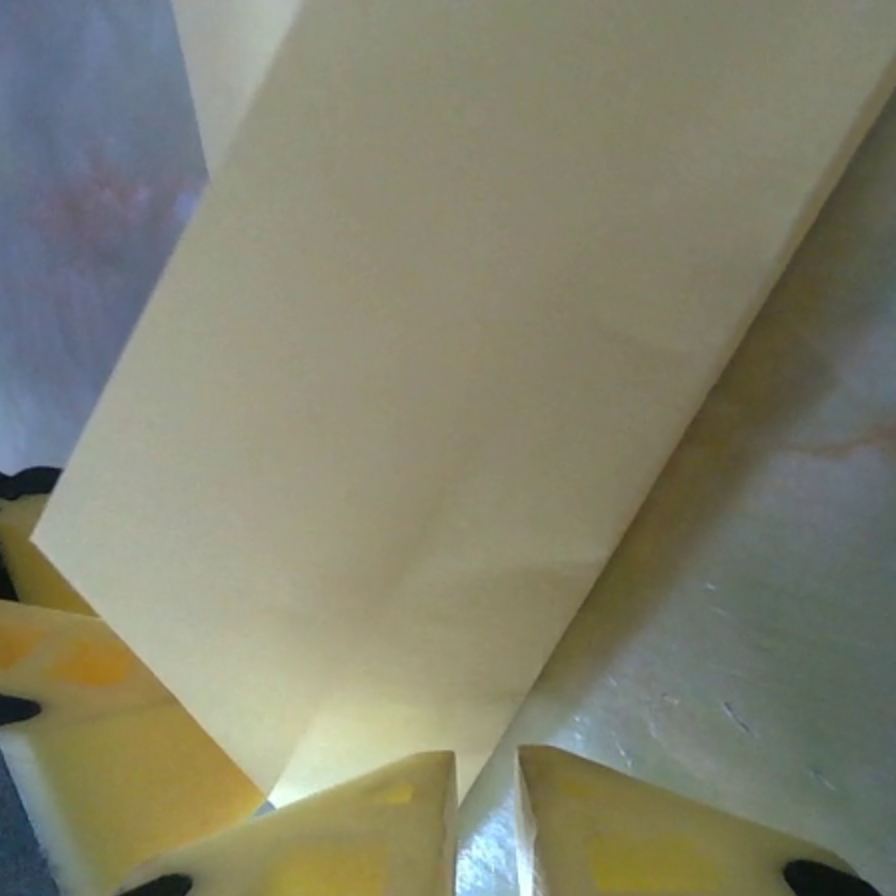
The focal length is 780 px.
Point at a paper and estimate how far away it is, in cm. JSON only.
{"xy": [491, 239], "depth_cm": 6.7}
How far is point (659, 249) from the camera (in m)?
0.064
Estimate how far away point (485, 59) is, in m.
0.061
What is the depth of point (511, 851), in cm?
12.2
